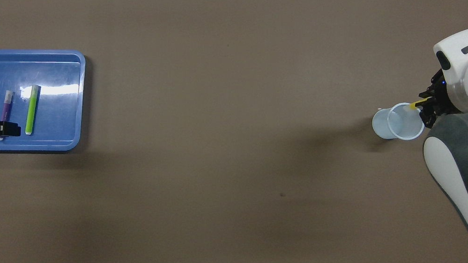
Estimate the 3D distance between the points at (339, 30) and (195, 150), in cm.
53.4
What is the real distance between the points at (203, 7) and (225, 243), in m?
0.65
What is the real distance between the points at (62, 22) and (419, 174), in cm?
106.9
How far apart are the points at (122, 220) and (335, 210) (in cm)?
55.8
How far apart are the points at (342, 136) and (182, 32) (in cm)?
53.2
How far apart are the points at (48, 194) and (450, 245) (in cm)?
105.1
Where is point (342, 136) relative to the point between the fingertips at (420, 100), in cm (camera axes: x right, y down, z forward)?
-9.5, 9.6, 20.0
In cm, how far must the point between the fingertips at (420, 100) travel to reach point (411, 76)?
25.1
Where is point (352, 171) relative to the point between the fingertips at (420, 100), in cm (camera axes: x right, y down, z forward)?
-7.6, 18.7, 18.0
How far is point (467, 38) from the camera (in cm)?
48.1
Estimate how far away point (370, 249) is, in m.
0.83
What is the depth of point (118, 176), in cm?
85.0
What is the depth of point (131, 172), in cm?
85.0
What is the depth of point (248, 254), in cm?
82.6
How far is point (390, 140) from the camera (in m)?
0.87
